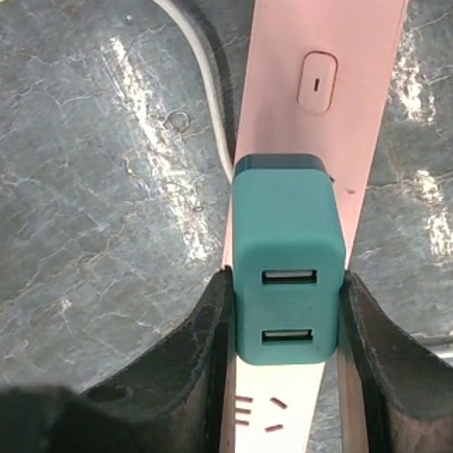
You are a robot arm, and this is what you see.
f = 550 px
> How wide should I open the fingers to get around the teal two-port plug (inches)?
roughly 1.0 inches
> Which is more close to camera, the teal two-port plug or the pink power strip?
the teal two-port plug
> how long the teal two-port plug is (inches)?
roughly 2.2 inches
